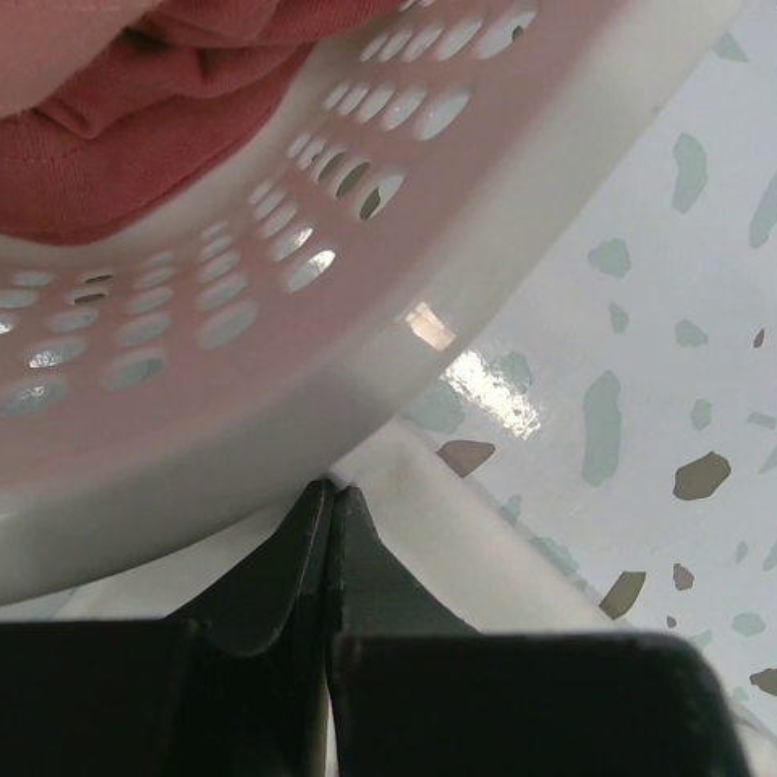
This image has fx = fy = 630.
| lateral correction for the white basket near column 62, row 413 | left |
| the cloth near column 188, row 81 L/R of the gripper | left |
